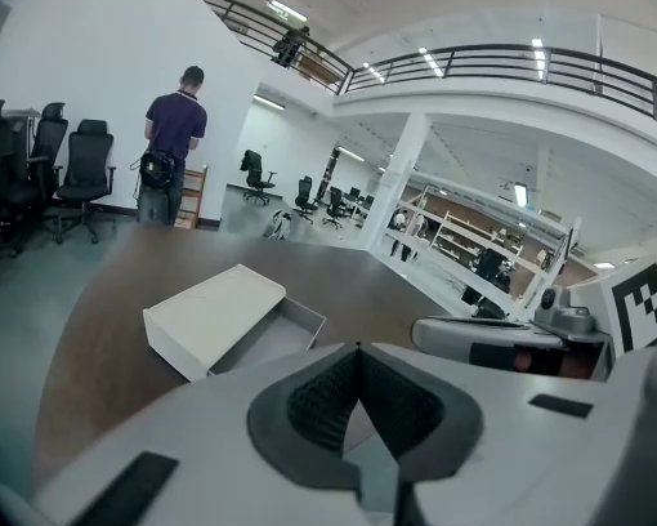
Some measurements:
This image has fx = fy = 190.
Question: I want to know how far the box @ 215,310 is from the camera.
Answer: 0.32 m.

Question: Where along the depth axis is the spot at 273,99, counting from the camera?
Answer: 3.80 m.

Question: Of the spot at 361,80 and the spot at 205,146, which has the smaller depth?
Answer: The spot at 205,146.

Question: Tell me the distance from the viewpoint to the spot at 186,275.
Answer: 0.48 m.

